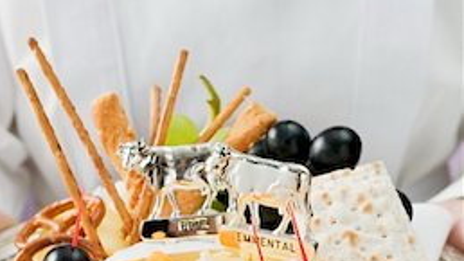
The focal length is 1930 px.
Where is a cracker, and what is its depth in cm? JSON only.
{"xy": [373, 251], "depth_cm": 86.8}
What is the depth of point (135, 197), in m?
0.909
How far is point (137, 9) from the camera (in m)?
1.043
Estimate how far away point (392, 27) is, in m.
1.047
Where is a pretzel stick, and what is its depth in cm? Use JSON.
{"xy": [81, 134], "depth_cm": 91.3}
